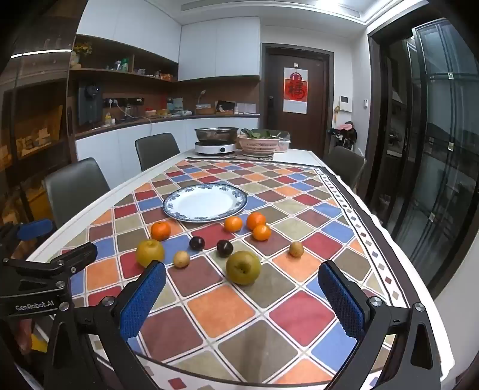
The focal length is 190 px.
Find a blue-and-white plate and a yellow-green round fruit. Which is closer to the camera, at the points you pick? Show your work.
Blue-and-white plate: pixel (210, 202), depth ≈ 47.2 cm
Yellow-green round fruit: pixel (243, 267), depth ≈ 23.5 cm
Depths: 23.5 < 47.2
Answer: yellow-green round fruit
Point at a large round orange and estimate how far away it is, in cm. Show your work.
Position in the image: (257, 218)
Edge pixels: (246, 224), (264, 216)
Size in pixels = sqrt((264 - 246)^2 + (224 - 216)^2) = 20 px
Physical size ≈ 3.8 cm
Depth = focal length * physical size / size in pixels = 190 * 3.8 / 20 = 36.1 cm
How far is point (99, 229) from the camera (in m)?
0.34
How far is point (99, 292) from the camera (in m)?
0.20
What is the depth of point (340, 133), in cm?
187.0
